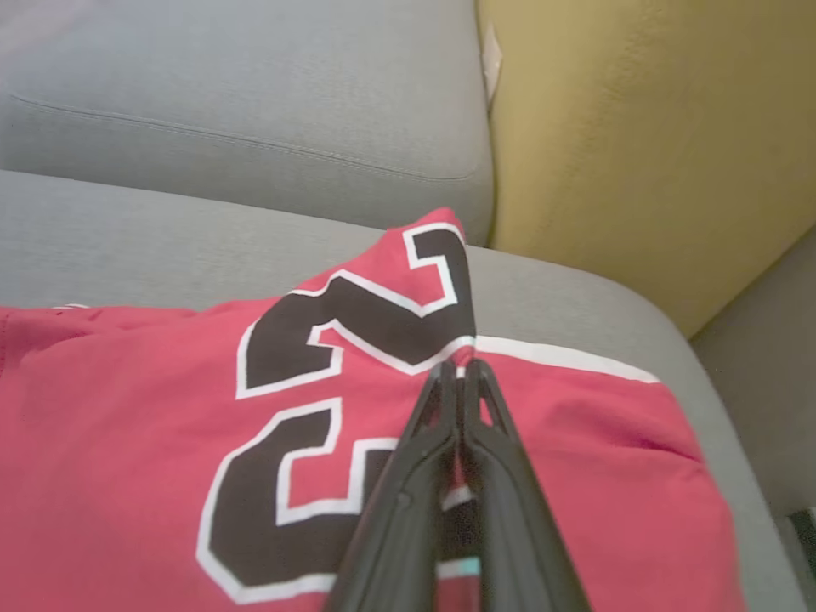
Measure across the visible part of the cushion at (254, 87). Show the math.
Real size ~ 54.2 cm
Endpoints: (31, 52), (486, 125)
Apparent size = sqrt((486 - 31)**2 + (125 - 52)**2) = 461 px
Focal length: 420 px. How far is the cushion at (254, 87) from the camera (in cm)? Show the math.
Depth = focal length * real size / apparent size = 420 * 54.2 / 461 = 49.4 cm
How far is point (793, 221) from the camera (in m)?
0.41
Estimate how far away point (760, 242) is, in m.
0.43
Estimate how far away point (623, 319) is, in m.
0.37
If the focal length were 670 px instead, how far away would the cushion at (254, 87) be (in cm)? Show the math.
Depth = focal length * real size / apparent size = 670 * 54.2 / 461 = 78.8 cm
